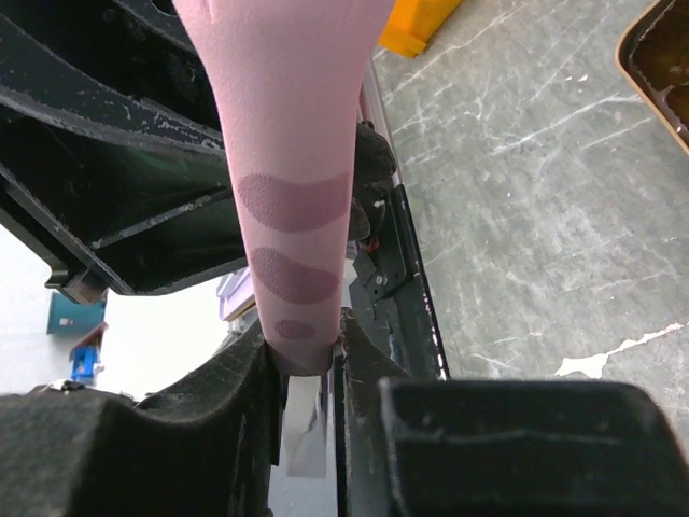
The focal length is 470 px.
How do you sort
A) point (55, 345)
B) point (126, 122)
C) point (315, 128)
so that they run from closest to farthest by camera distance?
point (315, 128), point (126, 122), point (55, 345)

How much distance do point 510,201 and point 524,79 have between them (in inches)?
4.26

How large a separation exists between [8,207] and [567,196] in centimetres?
34.5

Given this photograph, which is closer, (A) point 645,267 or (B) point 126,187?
(B) point 126,187

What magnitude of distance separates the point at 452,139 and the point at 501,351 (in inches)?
8.54

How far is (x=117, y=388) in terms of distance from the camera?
2241mm

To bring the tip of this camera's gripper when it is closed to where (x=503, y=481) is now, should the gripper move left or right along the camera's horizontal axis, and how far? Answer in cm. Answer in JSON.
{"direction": "right", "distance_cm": 2.0}

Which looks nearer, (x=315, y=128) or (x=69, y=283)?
(x=315, y=128)

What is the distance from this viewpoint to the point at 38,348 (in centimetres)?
248.3

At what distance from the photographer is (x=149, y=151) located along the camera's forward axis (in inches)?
4.69

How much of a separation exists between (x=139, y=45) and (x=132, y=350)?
87.83 inches

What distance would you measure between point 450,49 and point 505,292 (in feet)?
0.91

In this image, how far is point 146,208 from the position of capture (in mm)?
132

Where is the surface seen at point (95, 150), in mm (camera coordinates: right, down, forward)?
(-68, -29, 124)

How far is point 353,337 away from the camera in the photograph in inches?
4.31

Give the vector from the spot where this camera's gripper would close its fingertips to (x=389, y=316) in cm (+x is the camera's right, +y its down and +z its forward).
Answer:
(5.9, 4.5, 36.5)

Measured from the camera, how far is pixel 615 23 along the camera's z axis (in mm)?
339

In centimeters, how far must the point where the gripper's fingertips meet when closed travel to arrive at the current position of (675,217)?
25.4

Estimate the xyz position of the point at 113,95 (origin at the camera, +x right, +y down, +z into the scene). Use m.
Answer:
(-0.056, -0.039, 0.110)

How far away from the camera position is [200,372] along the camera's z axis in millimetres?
89

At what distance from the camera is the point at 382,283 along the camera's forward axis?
524 millimetres

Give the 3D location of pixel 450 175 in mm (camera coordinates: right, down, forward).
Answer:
(105, -83, 467)

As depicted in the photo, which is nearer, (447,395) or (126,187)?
(447,395)

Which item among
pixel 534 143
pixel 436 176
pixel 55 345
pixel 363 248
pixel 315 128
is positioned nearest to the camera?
pixel 315 128

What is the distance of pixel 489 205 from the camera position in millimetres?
417

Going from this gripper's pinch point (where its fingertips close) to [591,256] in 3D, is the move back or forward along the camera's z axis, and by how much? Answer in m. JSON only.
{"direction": "forward", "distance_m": 0.178}
